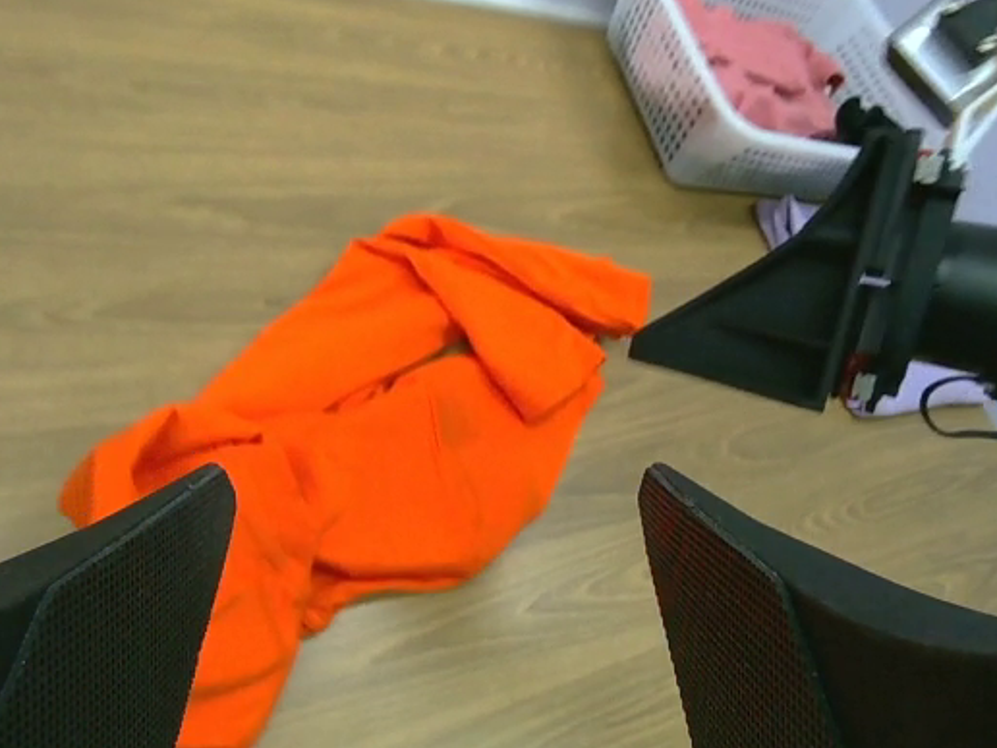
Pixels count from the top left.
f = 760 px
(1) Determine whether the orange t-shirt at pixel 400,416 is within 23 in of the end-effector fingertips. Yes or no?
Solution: Yes.
